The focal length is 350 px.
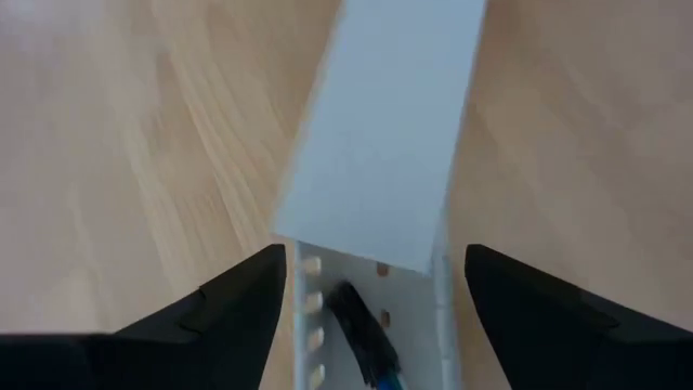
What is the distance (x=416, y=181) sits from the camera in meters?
0.10

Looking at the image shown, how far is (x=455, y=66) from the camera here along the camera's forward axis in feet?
0.34

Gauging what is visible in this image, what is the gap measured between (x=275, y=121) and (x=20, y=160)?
0.16 meters

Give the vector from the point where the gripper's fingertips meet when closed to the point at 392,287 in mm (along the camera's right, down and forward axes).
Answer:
(8, 18, 35)

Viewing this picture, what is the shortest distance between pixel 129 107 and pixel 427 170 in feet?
0.59

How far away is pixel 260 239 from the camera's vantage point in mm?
167

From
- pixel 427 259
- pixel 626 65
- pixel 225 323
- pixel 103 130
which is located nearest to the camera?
pixel 225 323

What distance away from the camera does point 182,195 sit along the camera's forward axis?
18.0 cm

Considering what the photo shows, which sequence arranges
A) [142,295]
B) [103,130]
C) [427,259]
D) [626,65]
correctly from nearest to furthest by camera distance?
[427,259] < [626,65] < [142,295] < [103,130]

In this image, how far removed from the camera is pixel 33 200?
0.20 meters

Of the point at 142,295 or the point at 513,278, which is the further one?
the point at 142,295

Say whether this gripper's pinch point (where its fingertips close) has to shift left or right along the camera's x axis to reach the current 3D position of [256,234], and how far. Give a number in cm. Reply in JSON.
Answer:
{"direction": "left", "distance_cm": 5.5}

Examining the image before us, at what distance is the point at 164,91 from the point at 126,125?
29mm

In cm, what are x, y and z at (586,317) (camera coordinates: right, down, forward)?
(4.3, 2.2, 6.2)

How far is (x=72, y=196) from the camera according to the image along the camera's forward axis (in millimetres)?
194

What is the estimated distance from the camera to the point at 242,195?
0.17m

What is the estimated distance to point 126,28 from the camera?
20.8 cm

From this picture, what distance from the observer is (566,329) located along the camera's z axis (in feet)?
0.22

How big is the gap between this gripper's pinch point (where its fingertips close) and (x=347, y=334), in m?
0.05

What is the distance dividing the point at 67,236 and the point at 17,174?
0.06m

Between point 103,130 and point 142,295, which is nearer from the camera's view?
point 142,295

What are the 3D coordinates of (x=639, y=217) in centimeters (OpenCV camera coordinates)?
(11.4, 0.7, 13.6)

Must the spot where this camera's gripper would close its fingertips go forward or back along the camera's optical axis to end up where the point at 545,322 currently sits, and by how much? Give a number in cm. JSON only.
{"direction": "back", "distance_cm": 3.8}

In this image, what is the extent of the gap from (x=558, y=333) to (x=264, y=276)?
64 mm

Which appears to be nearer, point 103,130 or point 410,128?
point 410,128

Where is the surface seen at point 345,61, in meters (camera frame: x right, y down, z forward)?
(-0.001, -0.044, 0.111)
